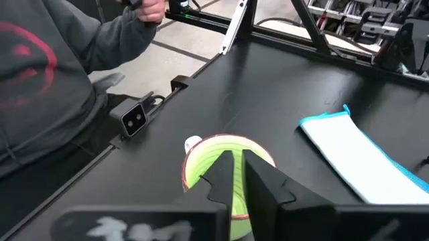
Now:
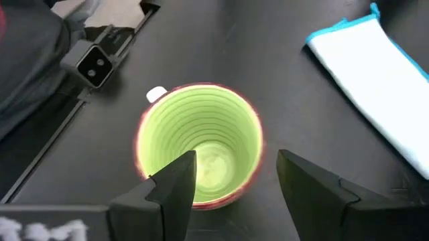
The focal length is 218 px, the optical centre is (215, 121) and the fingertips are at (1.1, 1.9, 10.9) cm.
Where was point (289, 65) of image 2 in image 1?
[285, 139]
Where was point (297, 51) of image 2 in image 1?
[292, 131]
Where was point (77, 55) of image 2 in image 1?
[124, 108]
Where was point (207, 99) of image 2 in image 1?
[233, 147]
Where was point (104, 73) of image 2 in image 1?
[138, 125]
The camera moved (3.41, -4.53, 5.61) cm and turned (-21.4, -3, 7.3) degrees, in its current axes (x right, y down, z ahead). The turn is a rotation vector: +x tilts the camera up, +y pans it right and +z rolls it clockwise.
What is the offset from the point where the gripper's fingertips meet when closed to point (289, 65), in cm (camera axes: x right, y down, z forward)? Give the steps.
In image 1: (285, 139)
Lens distortion: small
Corrected for the turn = (285, 139) rotated by (21.4, 3, -7.3) degrees = (298, 45)
Shift in y = 45 - 65 = -20 px
Pixels from centre = 45 - 121 = -76 px
Depth = (focal length * move down - pixels from centre * move ahead) / shift = (218 * (-4.53) - (-76) * 5.61) / (-20) = (-987.54 - (-426.36)) / (-20) = -561.18 / (-20) = 28.1 cm
Right of the camera = (x - centre x) * depth / focal length = (289 - 215) * 28.1 / 218 = 9.5 cm
Down from the camera = (y - centre y) * depth / focal length = (65 - 121) * 28.1 / 218 = -7.2 cm
Offset = (right, down, depth) - fingertips = (9.5, -7.2, 28.1) - (1.1, 1.9, 10.9) = (8.4, -9.1, 17.2) cm
Between the fingers? no
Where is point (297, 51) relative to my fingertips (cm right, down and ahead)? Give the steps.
In image 1: (292, 131)
Lens distortion: small
Corrected for the turn = (292, 131) rotated by (21.4, 3, -7.3) degrees = (306, 34)
Shift in y = 34 - 51 = -17 px
Pixels from centre = 34 - 121 = -87 px
Depth = (focal length * move down - pixels from centre * move ahead) / shift = (218 * (-4.53) - (-87) * 5.61) / (-17) = (-987.54 - (-488.07)) / (-17) = -499.47 / (-17) = 29.4 cm
Right of the camera ~ 11.2 cm
Down from the camera ~ -9.6 cm
Offset = (right, down, depth) - fingertips = (11.2, -9.6, 29.4) - (1.1, 1.9, 10.9) = (10.1, -11.5, 18.5) cm
Between the fingers? no
